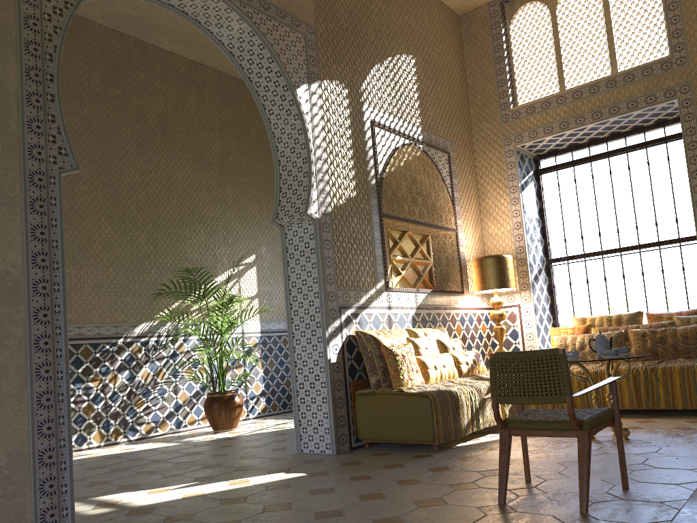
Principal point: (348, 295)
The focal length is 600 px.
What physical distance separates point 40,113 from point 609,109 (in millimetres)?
9101

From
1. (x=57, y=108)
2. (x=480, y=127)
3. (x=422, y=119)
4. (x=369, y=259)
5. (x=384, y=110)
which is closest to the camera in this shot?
(x=57, y=108)

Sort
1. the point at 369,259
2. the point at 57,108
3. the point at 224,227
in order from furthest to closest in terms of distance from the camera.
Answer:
1. the point at 224,227
2. the point at 369,259
3. the point at 57,108

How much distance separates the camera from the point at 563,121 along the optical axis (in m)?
11.0

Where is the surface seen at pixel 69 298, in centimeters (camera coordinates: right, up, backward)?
(-486, -6, -1050)

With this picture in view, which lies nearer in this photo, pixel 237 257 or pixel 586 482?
pixel 586 482

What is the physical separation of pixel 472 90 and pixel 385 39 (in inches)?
114

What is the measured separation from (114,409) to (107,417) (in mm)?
195

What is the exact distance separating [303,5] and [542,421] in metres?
6.57

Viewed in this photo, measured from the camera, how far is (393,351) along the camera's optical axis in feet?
25.9

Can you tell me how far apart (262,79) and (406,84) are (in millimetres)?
3174

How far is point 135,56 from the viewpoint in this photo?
1218cm

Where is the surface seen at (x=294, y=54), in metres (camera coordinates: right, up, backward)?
(-0.73, 3.25, -8.13)

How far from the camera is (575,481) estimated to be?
533 centimetres

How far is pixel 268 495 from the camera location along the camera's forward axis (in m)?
5.80

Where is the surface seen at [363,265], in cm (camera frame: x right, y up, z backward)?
(21, 42, -875)

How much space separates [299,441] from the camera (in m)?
8.13

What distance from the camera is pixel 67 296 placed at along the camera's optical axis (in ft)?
34.4

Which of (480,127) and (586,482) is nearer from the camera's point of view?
(586,482)

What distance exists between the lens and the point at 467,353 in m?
9.39

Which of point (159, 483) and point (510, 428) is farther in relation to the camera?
point (159, 483)

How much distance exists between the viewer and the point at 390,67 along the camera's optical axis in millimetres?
10033

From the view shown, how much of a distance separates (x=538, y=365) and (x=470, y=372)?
15.2 feet
